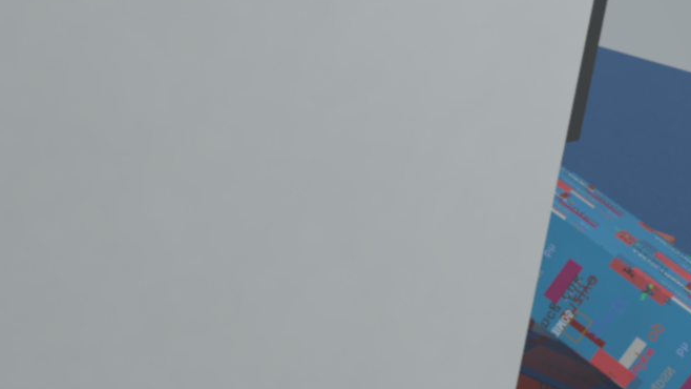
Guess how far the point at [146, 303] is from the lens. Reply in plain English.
Approximately 48.9 cm.

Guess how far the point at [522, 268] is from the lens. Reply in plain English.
Approximately 56.5 cm.

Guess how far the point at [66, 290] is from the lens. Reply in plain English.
Approximately 47.3 cm.

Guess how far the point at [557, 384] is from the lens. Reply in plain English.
Approximately 96.7 cm.

